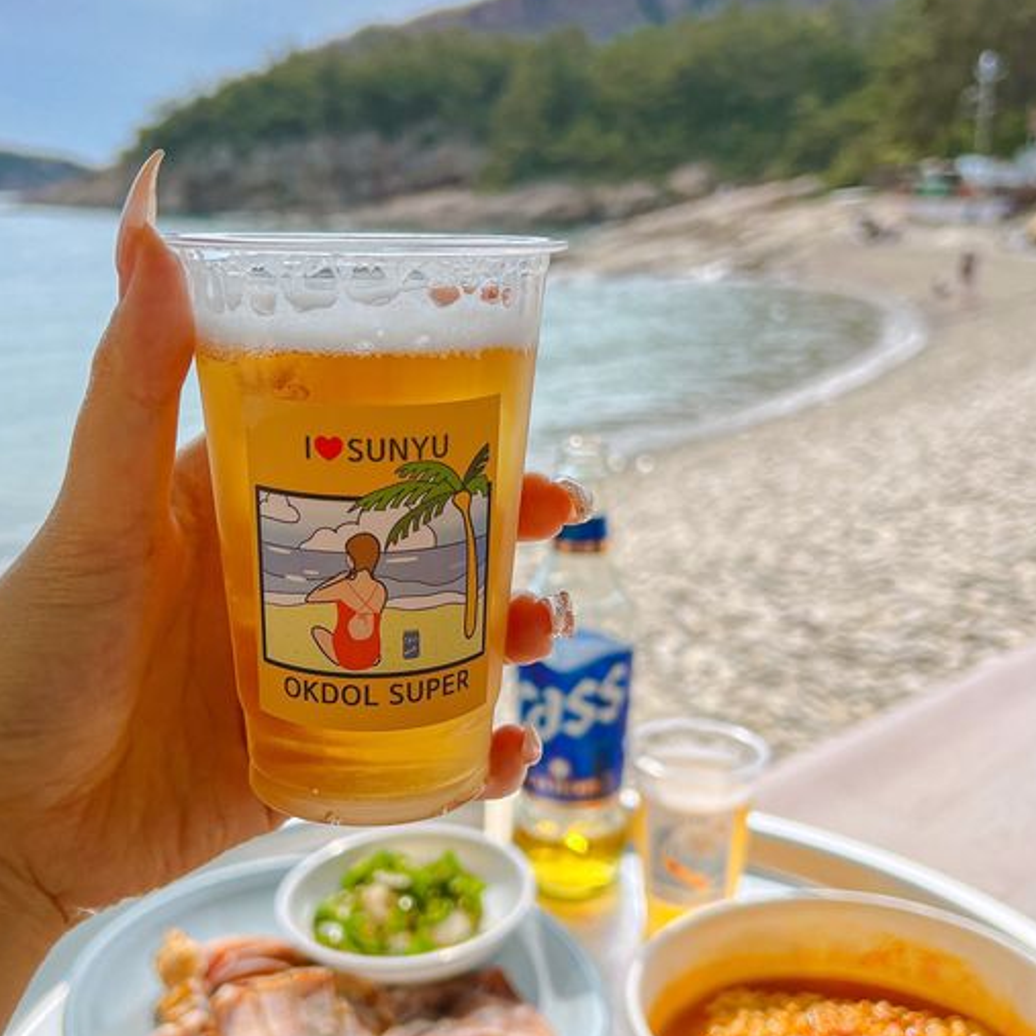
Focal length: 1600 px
Query: Checking: how far is the white ceramic bowl located at (x=421, y=849) from my camera right now?
A. 759 millimeters
B. 1616 millimeters
Result: A. 759 millimeters
Query: At what distance from the camera does the beer bottle located at (x=581, y=712) appear?
A. 3073 millimeters
B. 755 millimeters
C. 1523 millimeters
Result: B. 755 millimeters
Query: Which is closest to the camera between the point at (x=327, y=714) and the point at (x=961, y=791)?
A. the point at (x=961, y=791)
B. the point at (x=327, y=714)
Result: B. the point at (x=327, y=714)
Query: Find the distance between the point at (x=587, y=855) and the camera.
A. 778 millimeters
B. 445 millimeters
C. 255 millimeters
D. 146 millimeters
Result: A. 778 millimeters
Query: What is the depth value of the point at (x=924, y=1016)?
A. 74 millimeters
B. 150 millimeters
C. 305 millimeters
D. 617 millimeters
Result: D. 617 millimeters
